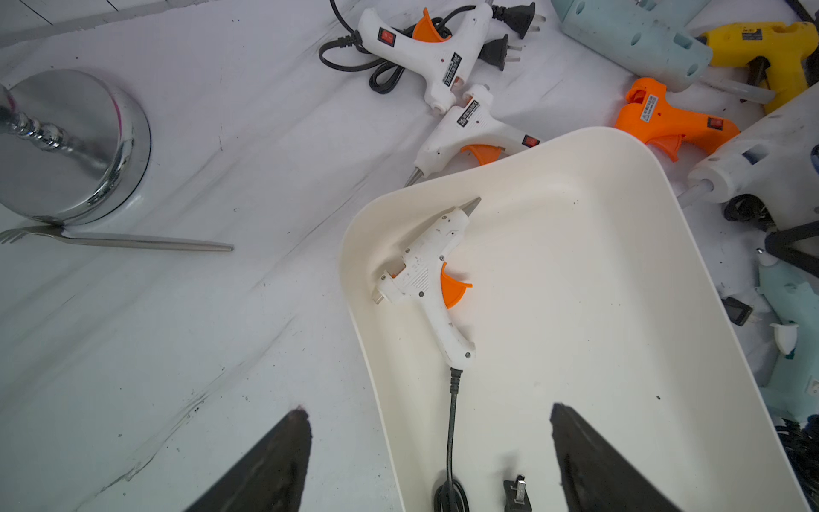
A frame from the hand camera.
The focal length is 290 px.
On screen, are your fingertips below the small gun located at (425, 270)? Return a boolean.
True.
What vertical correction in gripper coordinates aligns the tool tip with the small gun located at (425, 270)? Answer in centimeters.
Shift 3.5 cm down.
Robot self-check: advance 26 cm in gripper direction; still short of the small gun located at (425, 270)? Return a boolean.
False
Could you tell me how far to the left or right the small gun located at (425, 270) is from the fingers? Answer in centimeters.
It comes to 0.4 cm right.
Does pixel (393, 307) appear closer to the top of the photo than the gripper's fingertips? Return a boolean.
True.
